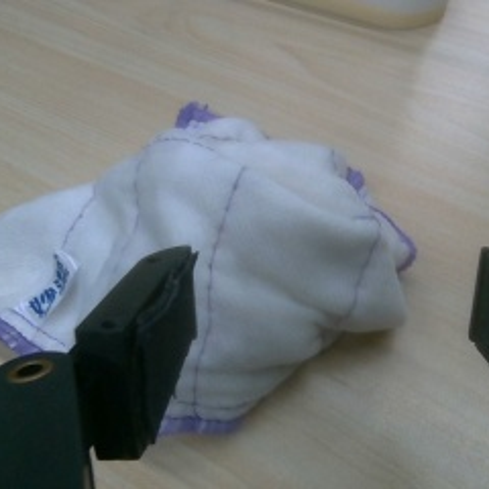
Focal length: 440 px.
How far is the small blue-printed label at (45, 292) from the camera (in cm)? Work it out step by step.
Real size ≈ 2.7 cm
Endpoints: (28, 318), (70, 258)
Apparent size = √((70 - 28)² + (318 - 258)²) = 73 px
Distance = focal length × real size / apparent size = 440 × 2.7 / 73 = 16.3 cm
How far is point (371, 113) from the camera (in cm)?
23.0
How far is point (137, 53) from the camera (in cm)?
26.5
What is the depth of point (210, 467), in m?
0.137
